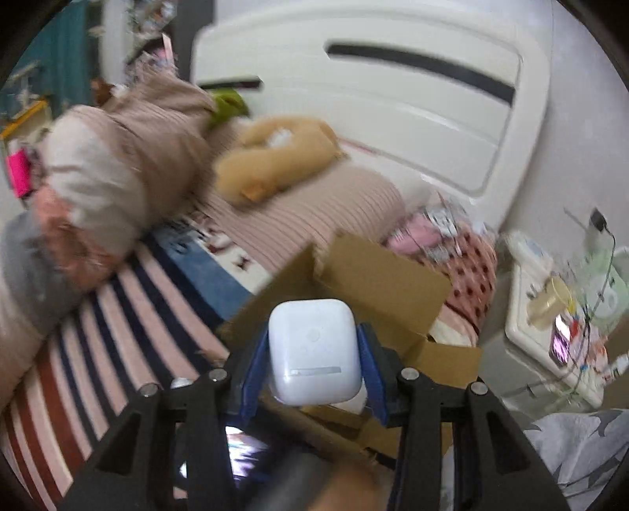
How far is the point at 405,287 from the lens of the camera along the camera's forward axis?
0.809 ft

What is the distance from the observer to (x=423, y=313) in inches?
9.53

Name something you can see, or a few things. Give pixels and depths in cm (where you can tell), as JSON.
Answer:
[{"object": "tan plush toy", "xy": [275, 157], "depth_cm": 44.0}, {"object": "rolled beige quilt", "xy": [129, 157], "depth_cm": 32.4}, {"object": "open cardboard box", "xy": [377, 283], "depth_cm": 25.9}, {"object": "cluttered white nightstand", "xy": [550, 326]}, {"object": "white earbud case", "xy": [315, 350], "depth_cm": 10.2}, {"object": "white headboard", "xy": [393, 98], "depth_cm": 49.7}]

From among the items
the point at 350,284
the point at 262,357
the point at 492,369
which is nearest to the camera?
the point at 262,357

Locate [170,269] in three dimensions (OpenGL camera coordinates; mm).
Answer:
(-301, -8, -441)

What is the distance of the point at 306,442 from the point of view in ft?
0.534

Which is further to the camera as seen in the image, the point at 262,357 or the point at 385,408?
the point at 262,357

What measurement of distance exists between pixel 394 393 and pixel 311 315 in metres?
0.055

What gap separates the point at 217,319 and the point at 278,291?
0.687 ft

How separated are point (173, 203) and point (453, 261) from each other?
672 millimetres

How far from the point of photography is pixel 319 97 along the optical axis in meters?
0.618

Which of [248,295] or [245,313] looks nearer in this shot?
[245,313]

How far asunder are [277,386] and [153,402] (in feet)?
0.188

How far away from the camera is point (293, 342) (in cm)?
10.5

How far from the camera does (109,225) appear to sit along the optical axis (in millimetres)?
343

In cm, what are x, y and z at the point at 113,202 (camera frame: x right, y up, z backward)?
(-37.8, 12.1, -32.6)

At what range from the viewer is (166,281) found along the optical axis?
16.64 inches

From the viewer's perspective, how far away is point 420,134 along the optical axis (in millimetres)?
514
